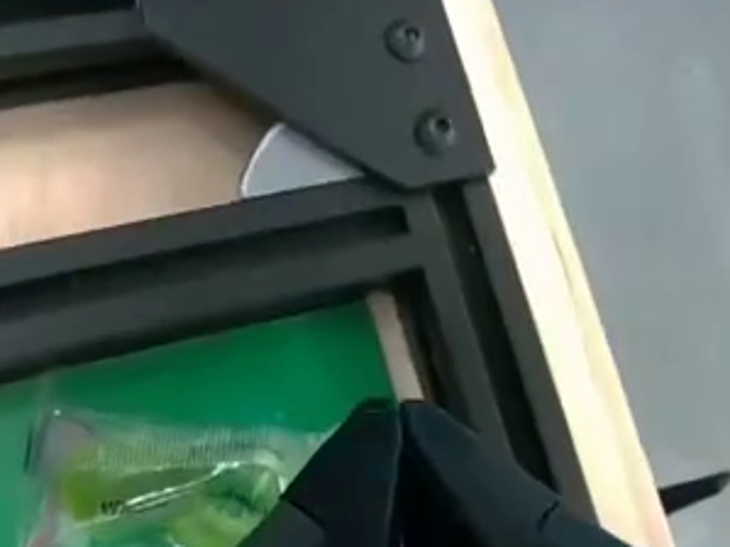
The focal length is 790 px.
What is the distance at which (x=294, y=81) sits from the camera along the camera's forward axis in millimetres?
151

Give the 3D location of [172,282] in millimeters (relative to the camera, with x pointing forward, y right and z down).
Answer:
(143, -35, 2)

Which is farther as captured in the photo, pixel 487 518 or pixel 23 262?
pixel 23 262

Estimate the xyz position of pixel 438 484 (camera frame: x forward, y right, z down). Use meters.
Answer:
(0.080, 0.007, 0.021)

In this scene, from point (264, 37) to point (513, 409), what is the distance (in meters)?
0.086

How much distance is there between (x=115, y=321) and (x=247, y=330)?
0.030m

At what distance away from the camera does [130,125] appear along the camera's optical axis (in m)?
0.166

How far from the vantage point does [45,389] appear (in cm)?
14.7

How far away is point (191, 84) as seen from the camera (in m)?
0.171

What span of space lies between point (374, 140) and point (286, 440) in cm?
6.0

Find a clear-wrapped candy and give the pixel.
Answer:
(157, 496)

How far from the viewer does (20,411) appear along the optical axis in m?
0.145

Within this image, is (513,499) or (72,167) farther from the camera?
(72,167)

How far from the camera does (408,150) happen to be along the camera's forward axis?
15.4 cm

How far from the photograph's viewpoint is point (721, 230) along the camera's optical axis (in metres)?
1.073

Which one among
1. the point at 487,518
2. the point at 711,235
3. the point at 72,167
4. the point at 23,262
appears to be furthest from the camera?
the point at 711,235

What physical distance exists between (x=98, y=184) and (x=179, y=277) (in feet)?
0.109

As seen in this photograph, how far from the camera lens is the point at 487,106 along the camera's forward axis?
0.182m
